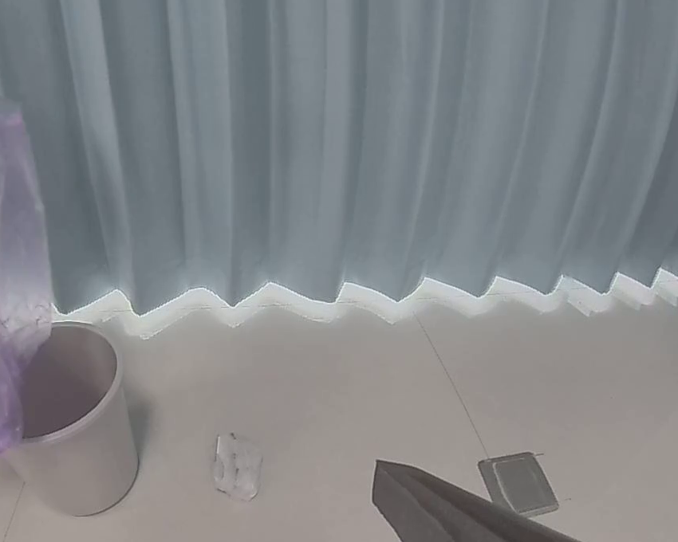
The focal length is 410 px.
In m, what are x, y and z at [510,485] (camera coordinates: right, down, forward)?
(0.316, 0.355, 0.682)

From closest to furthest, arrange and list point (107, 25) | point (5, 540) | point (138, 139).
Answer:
point (5, 540) → point (107, 25) → point (138, 139)

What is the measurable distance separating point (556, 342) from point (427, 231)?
0.435 m

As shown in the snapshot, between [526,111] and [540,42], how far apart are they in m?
0.145

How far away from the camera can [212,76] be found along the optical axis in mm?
682

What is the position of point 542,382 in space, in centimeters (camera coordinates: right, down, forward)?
(45.7, 23.3, 90.7)

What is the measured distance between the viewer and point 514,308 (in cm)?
112.4

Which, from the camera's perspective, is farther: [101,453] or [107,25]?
[107,25]

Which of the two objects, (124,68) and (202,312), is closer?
(124,68)

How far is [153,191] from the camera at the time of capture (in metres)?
0.785

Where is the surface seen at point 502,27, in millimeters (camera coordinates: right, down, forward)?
(355, -470, 782)

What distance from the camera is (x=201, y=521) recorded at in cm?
52.1

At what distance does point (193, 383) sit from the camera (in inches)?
28.94

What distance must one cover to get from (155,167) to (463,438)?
0.784 metres

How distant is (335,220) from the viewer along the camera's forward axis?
897 millimetres

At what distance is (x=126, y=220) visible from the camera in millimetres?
769

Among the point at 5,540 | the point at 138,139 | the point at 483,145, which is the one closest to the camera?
the point at 5,540

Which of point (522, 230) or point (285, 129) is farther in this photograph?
point (522, 230)

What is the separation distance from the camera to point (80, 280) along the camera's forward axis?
822 mm

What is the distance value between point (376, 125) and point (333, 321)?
1.418 ft

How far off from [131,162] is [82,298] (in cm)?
36.1

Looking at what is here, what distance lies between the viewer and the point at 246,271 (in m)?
0.929

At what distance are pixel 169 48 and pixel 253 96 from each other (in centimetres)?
17.9
